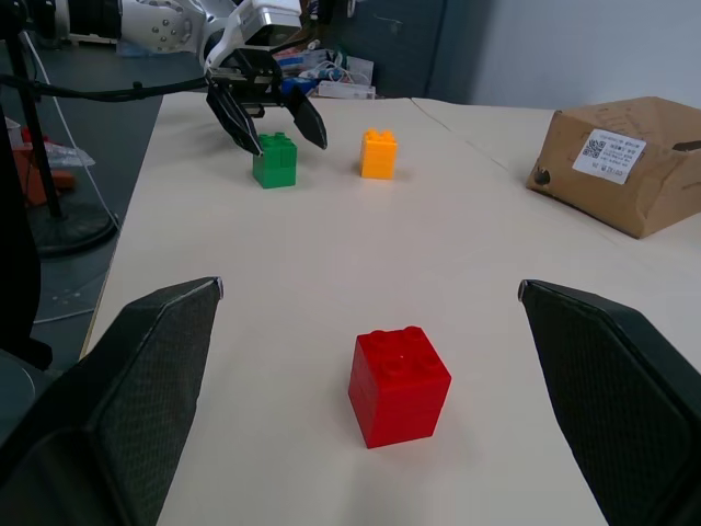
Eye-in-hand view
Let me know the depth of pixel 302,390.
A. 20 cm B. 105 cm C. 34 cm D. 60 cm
A.
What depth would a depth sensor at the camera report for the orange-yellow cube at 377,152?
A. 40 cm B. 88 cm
A.
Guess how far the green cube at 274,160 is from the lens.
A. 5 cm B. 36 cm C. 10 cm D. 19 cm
B.
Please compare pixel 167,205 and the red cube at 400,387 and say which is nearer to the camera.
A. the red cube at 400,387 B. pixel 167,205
A.
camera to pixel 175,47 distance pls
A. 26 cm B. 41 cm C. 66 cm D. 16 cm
B.
